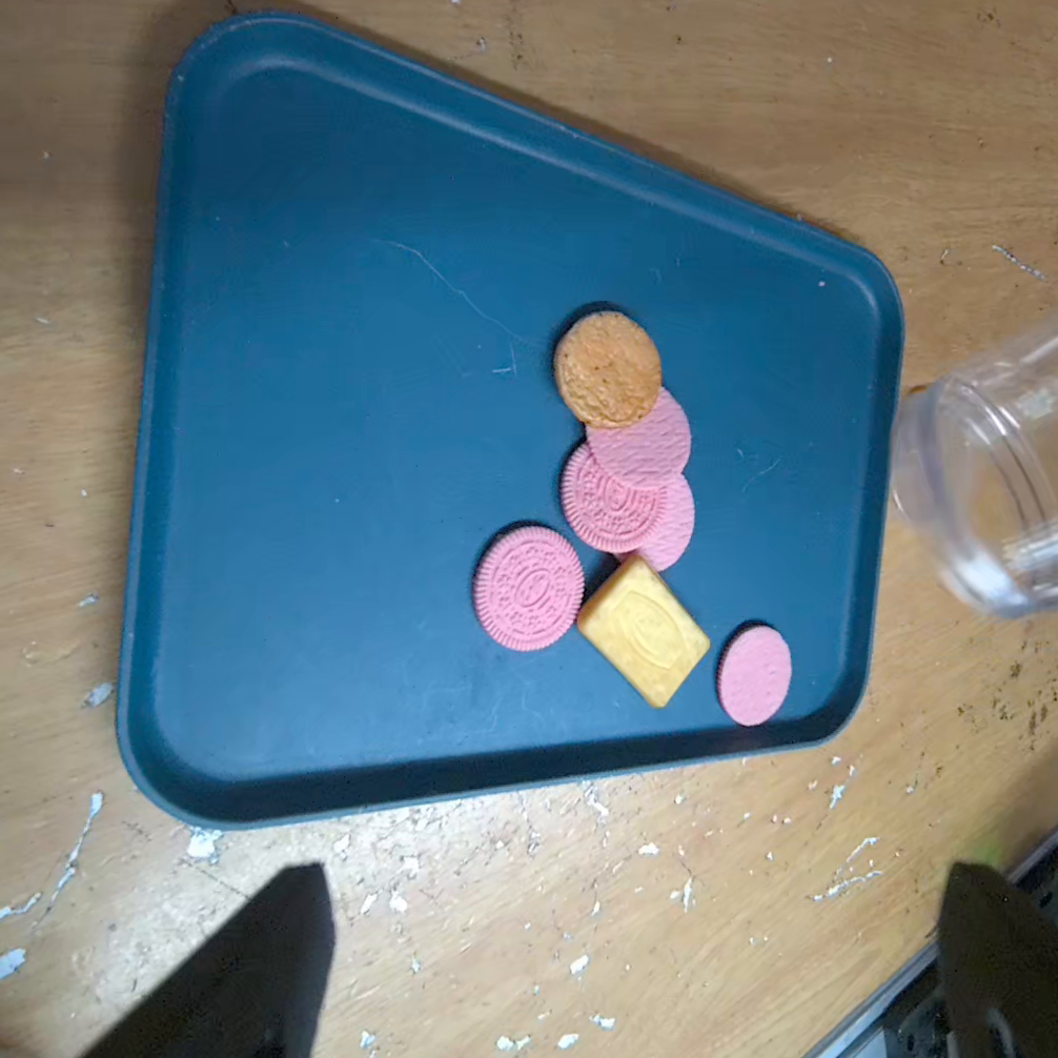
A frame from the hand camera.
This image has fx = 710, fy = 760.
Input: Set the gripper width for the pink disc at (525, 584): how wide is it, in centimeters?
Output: Something like 4 cm.
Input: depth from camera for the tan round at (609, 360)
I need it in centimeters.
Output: The tan round at (609, 360) sits about 27 cm away.
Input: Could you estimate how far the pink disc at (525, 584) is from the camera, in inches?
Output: The depth is 10 in.
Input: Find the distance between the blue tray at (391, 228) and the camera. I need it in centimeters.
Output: It's roughly 23 cm from the lens.
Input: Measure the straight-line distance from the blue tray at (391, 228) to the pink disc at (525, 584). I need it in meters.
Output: Somewhere around 0.12 m.
